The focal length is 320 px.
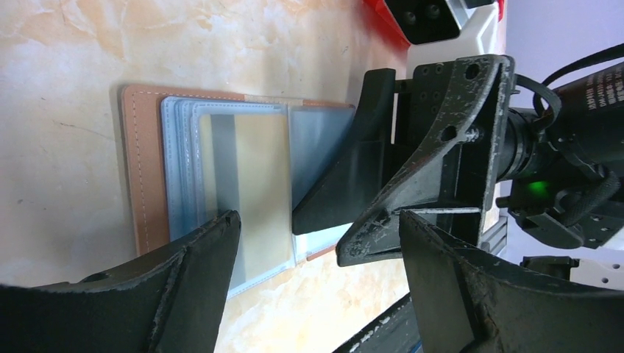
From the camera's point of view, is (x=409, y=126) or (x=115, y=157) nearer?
(x=115, y=157)

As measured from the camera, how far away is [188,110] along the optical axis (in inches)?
5.50

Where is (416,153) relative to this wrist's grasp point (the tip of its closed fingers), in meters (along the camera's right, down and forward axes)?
(0.050, -0.031, 0.010)

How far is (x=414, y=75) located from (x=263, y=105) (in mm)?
100

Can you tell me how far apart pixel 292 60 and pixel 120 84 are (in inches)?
3.95

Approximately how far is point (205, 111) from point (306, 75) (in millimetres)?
81

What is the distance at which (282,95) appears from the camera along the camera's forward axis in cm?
18.9

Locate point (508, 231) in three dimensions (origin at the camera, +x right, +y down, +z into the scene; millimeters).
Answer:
(465, 134, 768)

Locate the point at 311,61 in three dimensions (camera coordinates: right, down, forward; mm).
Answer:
(-4, -75, 207)

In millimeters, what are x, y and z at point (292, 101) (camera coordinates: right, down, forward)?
(-15, -45, 191)

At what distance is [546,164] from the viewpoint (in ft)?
0.76

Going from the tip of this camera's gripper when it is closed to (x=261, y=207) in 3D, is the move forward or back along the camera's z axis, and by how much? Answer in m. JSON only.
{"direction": "forward", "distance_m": 0.026}

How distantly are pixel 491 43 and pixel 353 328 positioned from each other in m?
0.23

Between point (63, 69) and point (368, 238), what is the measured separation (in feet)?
0.45

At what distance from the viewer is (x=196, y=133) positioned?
14.4 cm

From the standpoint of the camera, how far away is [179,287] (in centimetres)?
8.6

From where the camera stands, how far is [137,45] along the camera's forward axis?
0.13 meters

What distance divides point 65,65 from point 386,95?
0.16 m

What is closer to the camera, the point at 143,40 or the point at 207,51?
the point at 143,40

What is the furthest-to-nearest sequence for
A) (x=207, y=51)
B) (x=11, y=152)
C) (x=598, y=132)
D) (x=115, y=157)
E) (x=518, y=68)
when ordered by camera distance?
1. (x=518, y=68)
2. (x=598, y=132)
3. (x=207, y=51)
4. (x=115, y=157)
5. (x=11, y=152)

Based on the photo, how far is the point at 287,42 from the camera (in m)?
0.19

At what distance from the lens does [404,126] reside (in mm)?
214

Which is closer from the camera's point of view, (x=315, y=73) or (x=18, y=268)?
(x=18, y=268)

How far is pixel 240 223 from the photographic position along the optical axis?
0.15m

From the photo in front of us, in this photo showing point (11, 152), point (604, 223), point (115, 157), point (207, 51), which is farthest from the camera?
point (604, 223)

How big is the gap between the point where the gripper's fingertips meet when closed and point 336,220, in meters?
0.06

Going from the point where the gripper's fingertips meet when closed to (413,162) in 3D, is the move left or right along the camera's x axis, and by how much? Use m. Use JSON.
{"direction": "right", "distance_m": 0.047}
